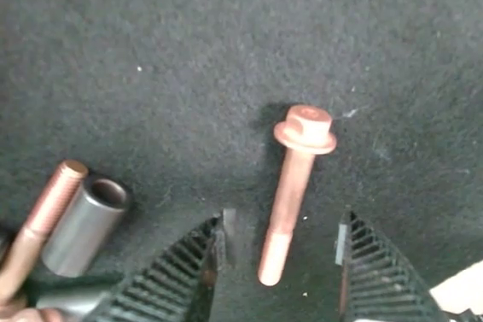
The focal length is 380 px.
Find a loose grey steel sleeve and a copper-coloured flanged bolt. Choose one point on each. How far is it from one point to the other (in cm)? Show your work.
Loose grey steel sleeve: pixel (86, 226), depth ~ 13.7 cm
Copper-coloured flanged bolt: pixel (294, 184), depth ~ 13.8 cm
Gap across the image ~ 7.5 cm
Depth gap = 13.8 - 13.7 = 0.1 cm
Straight-line distance = sqrt(gap across the image**2 + depth gap**2) = sqrt(7.5**2 + 0.1**2) = 7.5 cm
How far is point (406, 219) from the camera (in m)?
0.156
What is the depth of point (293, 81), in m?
0.133
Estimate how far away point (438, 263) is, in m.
0.165
